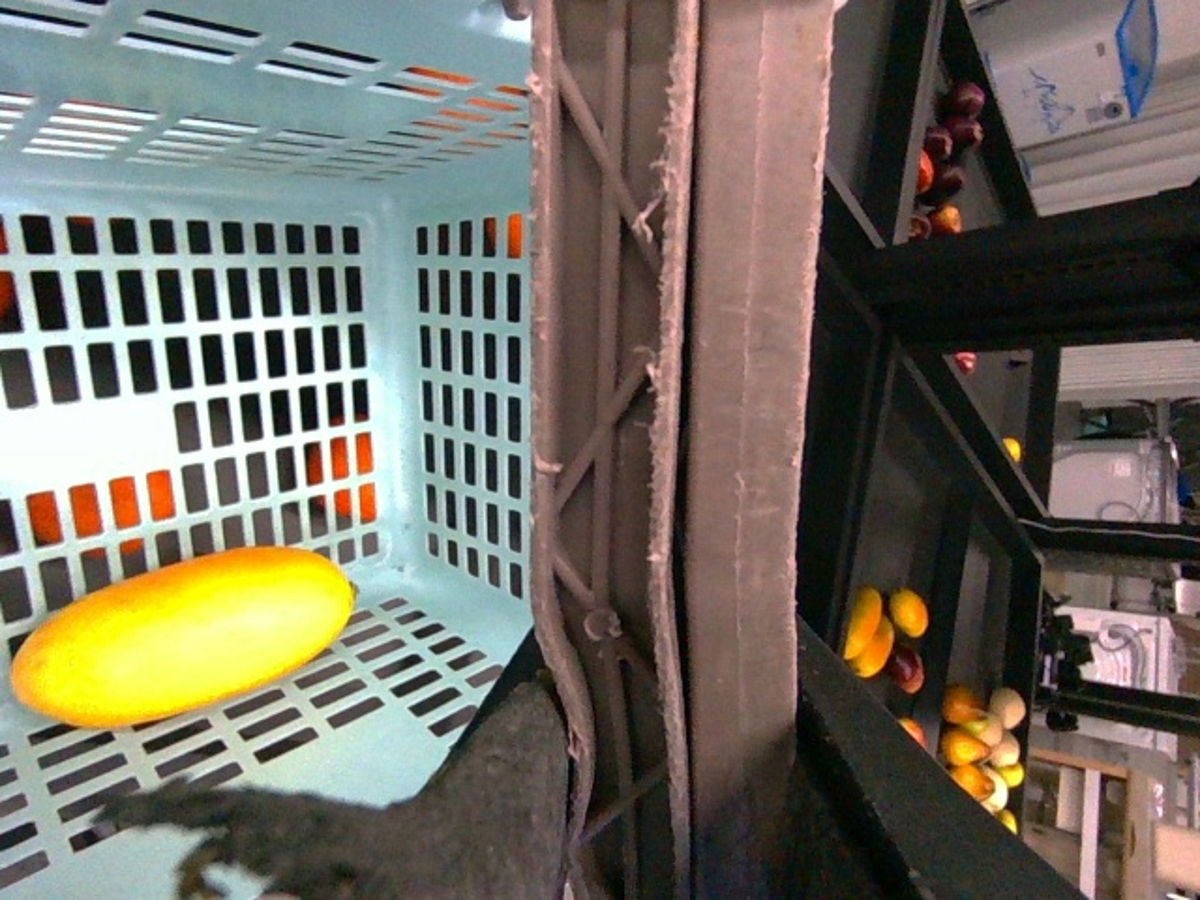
<question>width of the yellow mango? No need to be exact. Tell me briefly.</question>
<answer>Looks like 57 millimetres.</answer>
<question>How far into the scene is the yellow mango, counting from the camera? No need to be exact. Tell me briefly.</question>
<answer>The camera is 281 millimetres from the yellow mango.</answer>
